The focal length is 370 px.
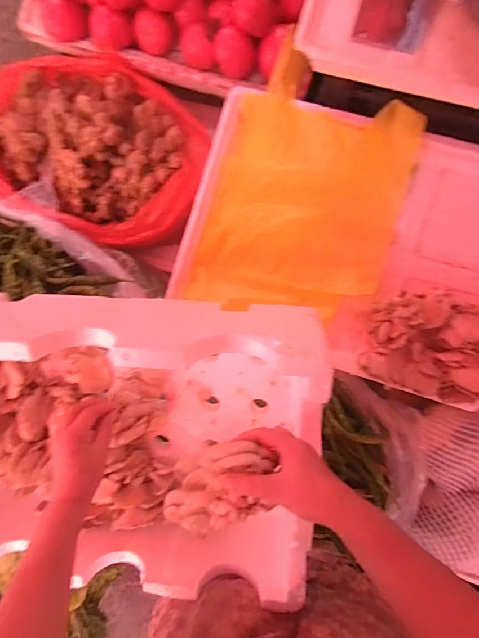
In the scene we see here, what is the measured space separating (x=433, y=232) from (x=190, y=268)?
45.7cm

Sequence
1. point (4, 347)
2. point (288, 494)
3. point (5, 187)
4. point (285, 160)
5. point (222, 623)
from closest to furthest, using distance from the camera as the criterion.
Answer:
1. point (288, 494)
2. point (4, 347)
3. point (222, 623)
4. point (285, 160)
5. point (5, 187)

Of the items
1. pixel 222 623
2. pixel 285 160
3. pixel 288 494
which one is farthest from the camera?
pixel 285 160

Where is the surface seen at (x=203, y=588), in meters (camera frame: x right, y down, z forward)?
(-0.055, 0.412, 0.561)

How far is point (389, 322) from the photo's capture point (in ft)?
2.061

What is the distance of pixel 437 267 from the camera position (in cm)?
66.9

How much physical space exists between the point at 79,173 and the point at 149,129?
0.534 feet

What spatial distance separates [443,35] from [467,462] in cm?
69.8

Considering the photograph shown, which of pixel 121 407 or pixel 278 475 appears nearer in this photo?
pixel 278 475

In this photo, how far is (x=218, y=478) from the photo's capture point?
39.7cm

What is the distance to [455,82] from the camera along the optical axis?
546 mm

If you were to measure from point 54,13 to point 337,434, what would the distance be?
0.969 metres

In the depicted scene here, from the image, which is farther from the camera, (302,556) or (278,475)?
(302,556)

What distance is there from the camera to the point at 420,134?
638 millimetres

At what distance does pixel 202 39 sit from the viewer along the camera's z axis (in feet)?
2.234

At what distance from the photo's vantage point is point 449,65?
0.543 m

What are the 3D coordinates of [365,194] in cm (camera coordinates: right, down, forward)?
(23.3, -23.0, 68.2)

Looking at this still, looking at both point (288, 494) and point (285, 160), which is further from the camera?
point (285, 160)

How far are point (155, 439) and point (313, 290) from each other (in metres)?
0.401

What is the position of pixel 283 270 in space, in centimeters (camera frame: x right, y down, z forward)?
(8.7, -9.7, 73.1)

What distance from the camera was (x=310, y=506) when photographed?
360 millimetres

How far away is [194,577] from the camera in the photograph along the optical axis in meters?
0.564

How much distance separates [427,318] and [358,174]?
28.8cm
